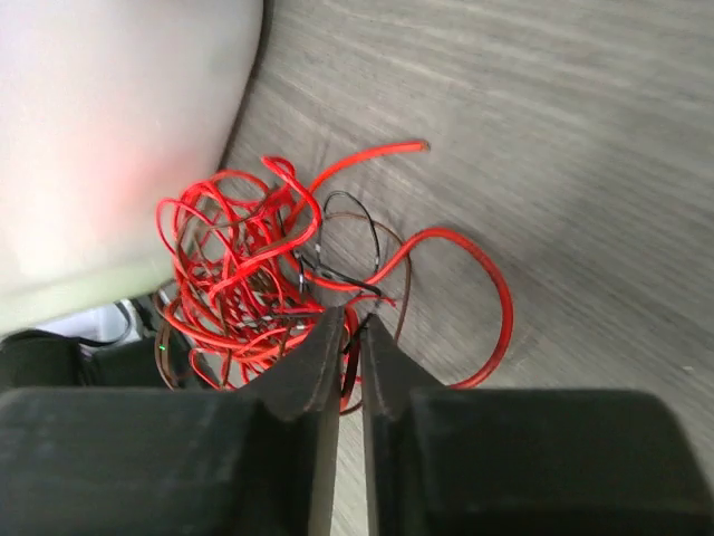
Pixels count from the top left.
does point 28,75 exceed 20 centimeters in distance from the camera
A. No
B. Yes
A. No

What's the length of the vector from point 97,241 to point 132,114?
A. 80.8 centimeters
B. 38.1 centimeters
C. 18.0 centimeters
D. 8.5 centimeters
D. 8.5 centimeters

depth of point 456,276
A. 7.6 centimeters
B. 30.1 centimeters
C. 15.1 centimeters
C. 15.1 centimeters

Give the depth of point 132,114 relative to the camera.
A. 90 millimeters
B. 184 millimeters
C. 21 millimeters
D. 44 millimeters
B. 184 millimeters

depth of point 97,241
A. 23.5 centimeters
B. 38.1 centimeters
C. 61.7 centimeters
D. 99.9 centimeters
A. 23.5 centimeters

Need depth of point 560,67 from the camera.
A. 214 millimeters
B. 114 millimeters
B. 114 millimeters

